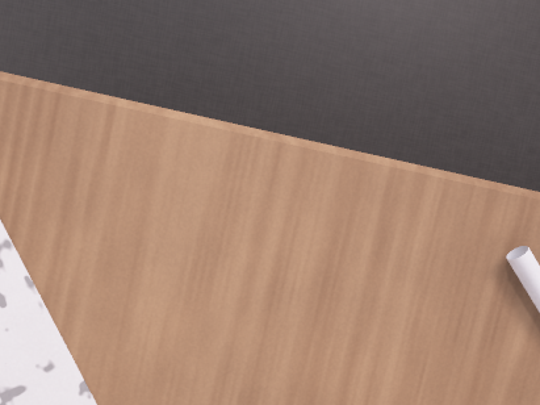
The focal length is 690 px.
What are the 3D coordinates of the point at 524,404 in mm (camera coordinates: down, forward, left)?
(55, 190, -70)

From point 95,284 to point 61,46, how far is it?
0.743 metres

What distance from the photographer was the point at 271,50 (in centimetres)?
88.4

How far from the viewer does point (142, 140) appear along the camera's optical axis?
168 mm

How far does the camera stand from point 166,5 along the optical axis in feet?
2.821

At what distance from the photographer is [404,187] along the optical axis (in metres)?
0.178

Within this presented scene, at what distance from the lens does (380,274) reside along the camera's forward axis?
180 millimetres

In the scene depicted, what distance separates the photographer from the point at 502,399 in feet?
0.620

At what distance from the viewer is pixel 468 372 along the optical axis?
18.7cm

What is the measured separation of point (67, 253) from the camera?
16.8 cm

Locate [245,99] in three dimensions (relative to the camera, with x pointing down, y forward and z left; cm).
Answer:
(-13.2, 88.7, 3.2)

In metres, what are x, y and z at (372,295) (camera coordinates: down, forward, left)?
(0.024, 0.180, -0.027)

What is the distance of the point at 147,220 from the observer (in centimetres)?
17.0
